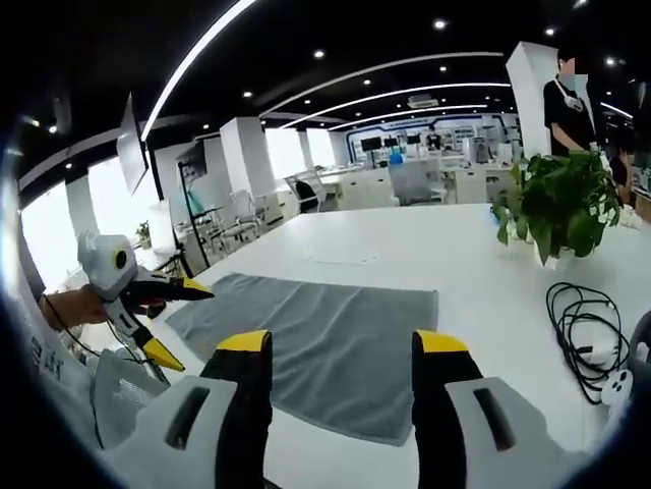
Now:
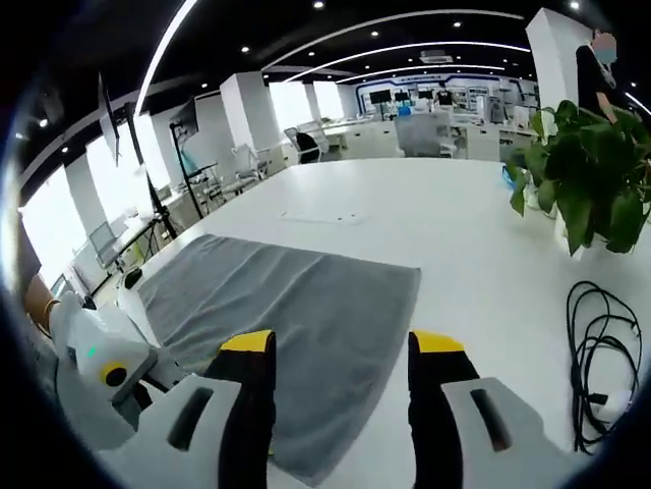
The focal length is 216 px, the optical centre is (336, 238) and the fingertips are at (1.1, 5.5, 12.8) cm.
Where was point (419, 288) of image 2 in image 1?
[438, 307]
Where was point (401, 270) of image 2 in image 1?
[422, 294]
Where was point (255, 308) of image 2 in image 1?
[308, 333]
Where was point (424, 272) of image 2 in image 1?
[440, 294]
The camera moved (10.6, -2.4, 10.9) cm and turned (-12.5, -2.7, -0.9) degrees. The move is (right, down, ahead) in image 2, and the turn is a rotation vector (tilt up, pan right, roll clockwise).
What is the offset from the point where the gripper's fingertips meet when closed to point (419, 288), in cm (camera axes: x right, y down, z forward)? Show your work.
Match in image 1: (438, 307)
Lens distortion: too large to triangulate
Depth by eye ≈ 29.6 cm
Right of the camera ≈ 12.2 cm
Down from the camera ≈ 7.4 cm
Offset = (right, down, depth) - fingertips = (12.2, 7.4, 29.6) - (1.1, 5.5, 12.8) = (11.1, 1.9, 16.8) cm
Between the fingers? no
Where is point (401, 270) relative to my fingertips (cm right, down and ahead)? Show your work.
Match in image 1: (422, 294)
Lens distortion: too large to triangulate
Depth by eye ≈ 33.5 cm
Right of the camera ≈ 10.4 cm
Down from the camera ≈ 5.2 cm
Offset = (right, down, depth) - fingertips = (10.4, 5.2, 33.5) - (1.1, 5.5, 12.8) = (9.3, -0.3, 20.7) cm
Between the fingers? no
